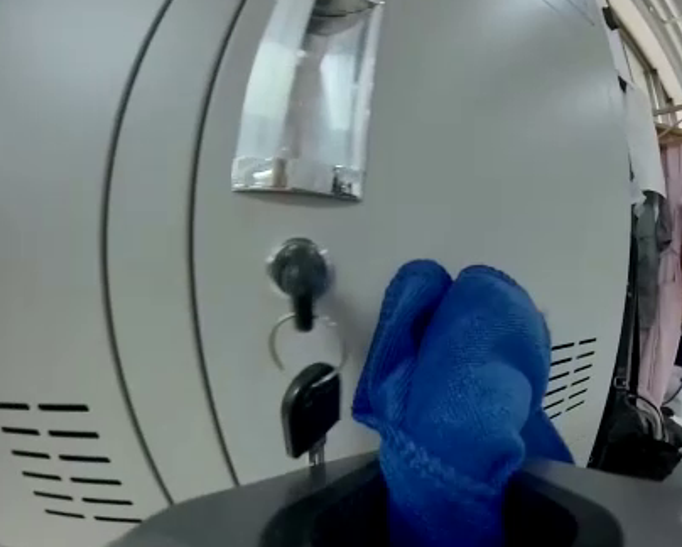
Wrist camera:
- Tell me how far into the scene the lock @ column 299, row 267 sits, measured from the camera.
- 8.2 cm.
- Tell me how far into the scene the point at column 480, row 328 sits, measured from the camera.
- 7.6 cm.
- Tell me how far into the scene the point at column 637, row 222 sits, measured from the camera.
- 35.3 cm.
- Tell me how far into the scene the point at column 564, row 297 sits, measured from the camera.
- 11.5 cm.
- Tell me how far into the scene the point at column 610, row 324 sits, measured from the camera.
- 12.9 cm.
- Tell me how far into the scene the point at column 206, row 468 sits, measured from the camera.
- 8.3 cm.
